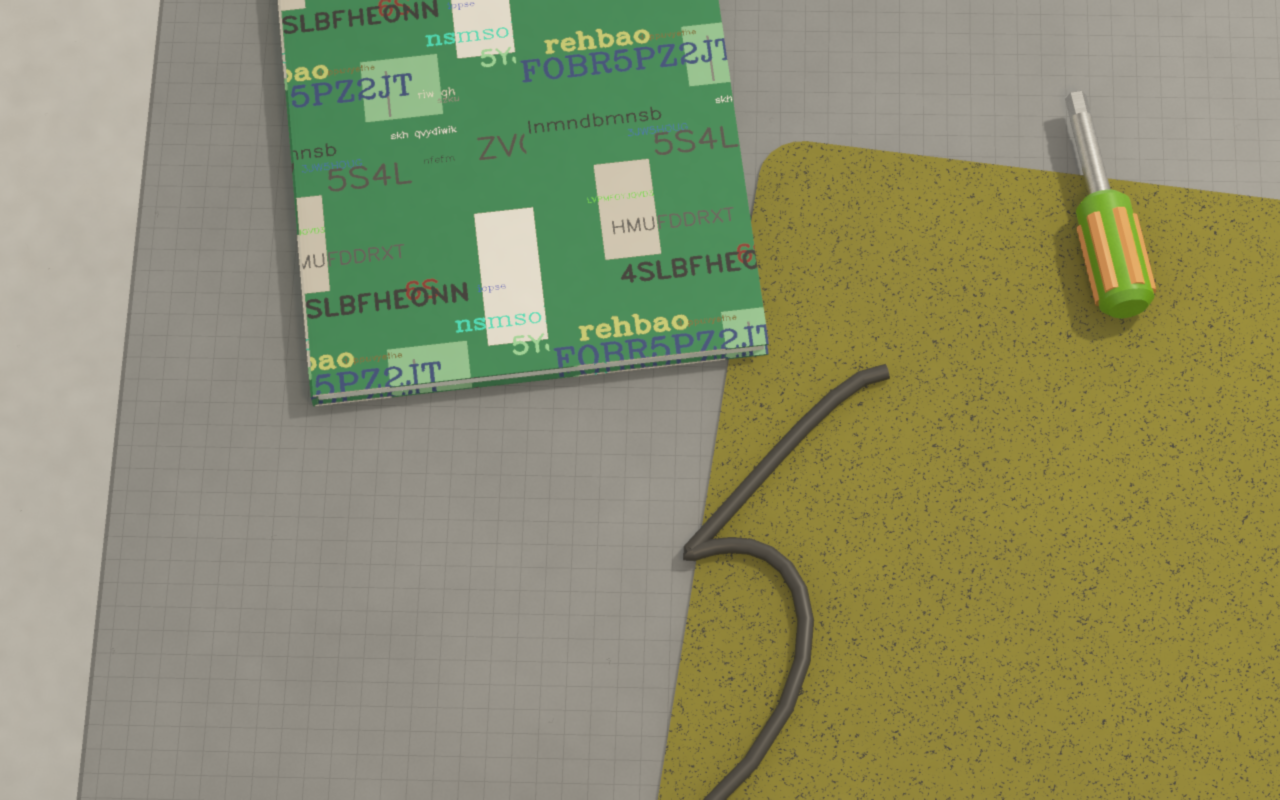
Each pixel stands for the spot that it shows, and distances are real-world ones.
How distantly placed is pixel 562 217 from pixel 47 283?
101.8cm

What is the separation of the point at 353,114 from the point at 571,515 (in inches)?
7.30

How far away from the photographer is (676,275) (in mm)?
1338

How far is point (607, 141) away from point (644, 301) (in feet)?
0.231

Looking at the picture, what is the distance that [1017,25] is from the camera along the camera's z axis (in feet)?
4.573

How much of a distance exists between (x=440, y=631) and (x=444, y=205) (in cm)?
17.0

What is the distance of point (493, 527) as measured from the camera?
1.306 m

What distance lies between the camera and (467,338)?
1328 millimetres

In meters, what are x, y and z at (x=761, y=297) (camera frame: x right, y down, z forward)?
(0.045, -0.038, 1.333)

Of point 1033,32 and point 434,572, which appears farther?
point 1033,32

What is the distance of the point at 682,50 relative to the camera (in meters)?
1.380

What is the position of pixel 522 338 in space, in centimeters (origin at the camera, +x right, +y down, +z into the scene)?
(-4.4, -2.3, 132.8)

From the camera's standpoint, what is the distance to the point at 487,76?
1.377 m

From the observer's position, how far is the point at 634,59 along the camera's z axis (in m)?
1.379

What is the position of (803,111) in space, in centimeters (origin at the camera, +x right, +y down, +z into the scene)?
(6.3, -11.2, 137.9)

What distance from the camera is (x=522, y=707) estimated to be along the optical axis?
1276mm

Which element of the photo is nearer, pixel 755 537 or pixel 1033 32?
pixel 755 537

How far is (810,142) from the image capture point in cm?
137.2

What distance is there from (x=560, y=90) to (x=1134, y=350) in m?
0.241

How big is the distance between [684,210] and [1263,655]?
0.273 metres
